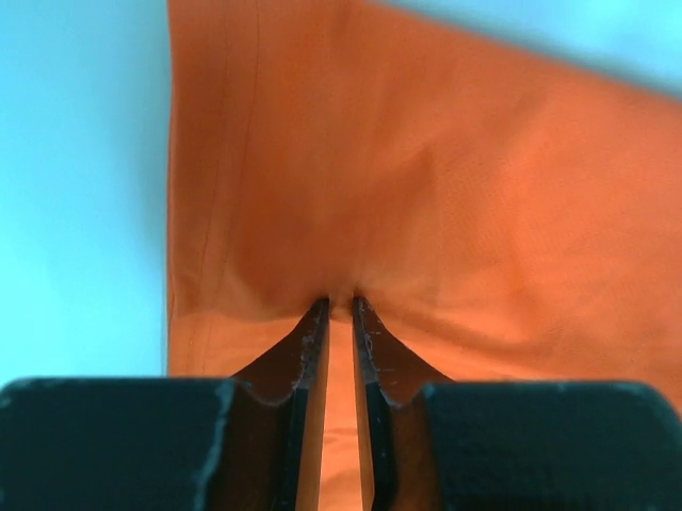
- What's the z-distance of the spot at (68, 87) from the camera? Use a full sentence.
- From the viewpoint of this photo, the spot at (68, 87) is 12.0 cm away.
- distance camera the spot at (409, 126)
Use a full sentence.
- From where the picture was taken, the spot at (409, 126) is about 11.7 cm away.
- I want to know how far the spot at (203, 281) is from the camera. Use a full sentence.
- Relative to the camera, the spot at (203, 281) sits at a depth of 15.0 cm.
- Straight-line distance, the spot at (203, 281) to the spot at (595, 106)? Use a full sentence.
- The direct distance between the spot at (203, 281) and the spot at (595, 106) works out to 13.5 cm.
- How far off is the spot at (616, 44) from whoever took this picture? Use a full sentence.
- The spot at (616, 44) is at a depth of 10.4 cm.
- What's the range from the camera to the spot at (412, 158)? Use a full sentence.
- The z-distance from the camera to the spot at (412, 158) is 12.1 cm.
